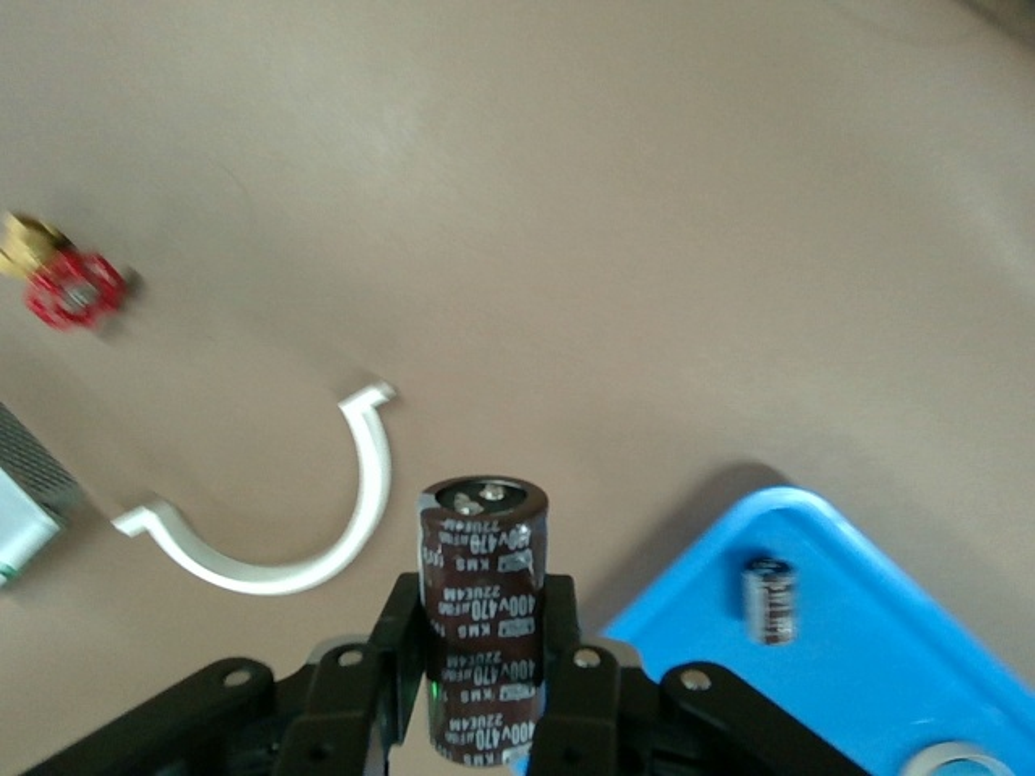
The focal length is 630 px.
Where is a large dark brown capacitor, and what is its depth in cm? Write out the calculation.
Location: (484, 600)
Opposite edges: (429, 620), (540, 620)
Span in pixels = 540 - 429 = 111 px
Physical span ≈ 2.4 cm
Depth = focal length · physical span / span in pixels = 630 · 2.4 / 111 = 13.6 cm
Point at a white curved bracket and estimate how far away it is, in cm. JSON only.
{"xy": [338, 556], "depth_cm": 39.4}
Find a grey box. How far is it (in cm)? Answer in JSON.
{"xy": [20, 493], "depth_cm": 38.7}
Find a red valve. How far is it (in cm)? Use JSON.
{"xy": [68, 291], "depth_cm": 36.6}
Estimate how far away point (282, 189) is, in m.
0.386
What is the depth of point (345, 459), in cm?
40.9
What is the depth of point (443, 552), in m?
0.129
